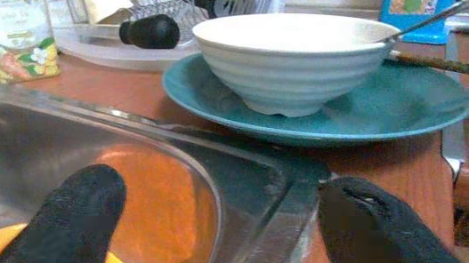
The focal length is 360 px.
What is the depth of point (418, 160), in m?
0.253
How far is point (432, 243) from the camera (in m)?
0.066
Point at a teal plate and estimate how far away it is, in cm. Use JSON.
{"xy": [404, 100], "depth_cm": 30.0}
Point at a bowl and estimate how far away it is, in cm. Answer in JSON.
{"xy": [287, 63], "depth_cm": 23.9}
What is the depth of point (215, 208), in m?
0.213
